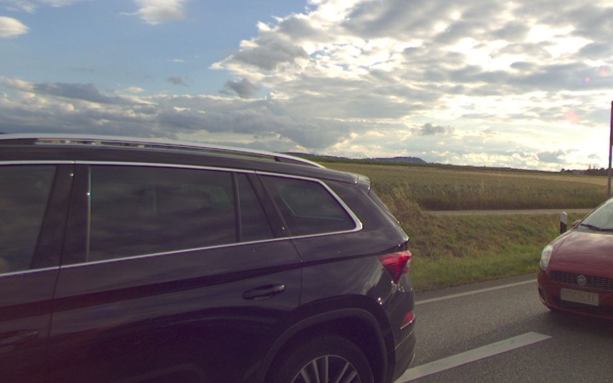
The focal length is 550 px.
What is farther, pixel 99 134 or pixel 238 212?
pixel 238 212

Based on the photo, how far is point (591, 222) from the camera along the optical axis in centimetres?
656

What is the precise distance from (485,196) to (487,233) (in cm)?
781

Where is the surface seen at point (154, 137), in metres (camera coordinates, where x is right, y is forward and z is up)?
(-0.71, 2.66, 0.24)

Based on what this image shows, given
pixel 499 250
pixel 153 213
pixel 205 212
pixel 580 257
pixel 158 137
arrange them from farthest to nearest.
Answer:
pixel 499 250 → pixel 580 257 → pixel 205 212 → pixel 158 137 → pixel 153 213

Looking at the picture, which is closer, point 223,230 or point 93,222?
point 93,222

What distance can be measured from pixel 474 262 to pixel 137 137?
28.3 ft

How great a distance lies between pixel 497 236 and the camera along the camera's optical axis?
14363mm

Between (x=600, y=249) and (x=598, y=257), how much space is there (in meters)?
0.16

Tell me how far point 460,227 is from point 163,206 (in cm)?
1287

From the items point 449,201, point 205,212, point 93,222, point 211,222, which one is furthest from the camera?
point 449,201

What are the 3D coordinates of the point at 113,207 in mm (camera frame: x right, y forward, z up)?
(-830, 2491, -67)

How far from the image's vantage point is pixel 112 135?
2.55m

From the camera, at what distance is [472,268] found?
9.01 metres

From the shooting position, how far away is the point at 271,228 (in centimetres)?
273

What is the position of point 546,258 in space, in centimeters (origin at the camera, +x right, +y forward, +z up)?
(266, 588, -72)

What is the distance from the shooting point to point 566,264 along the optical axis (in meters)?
5.52

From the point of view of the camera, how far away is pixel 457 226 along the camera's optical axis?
569 inches

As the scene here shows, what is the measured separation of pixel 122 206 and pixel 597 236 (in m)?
5.21

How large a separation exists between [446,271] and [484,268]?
118 cm

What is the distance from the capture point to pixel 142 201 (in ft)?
8.19

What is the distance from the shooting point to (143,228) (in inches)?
95.6
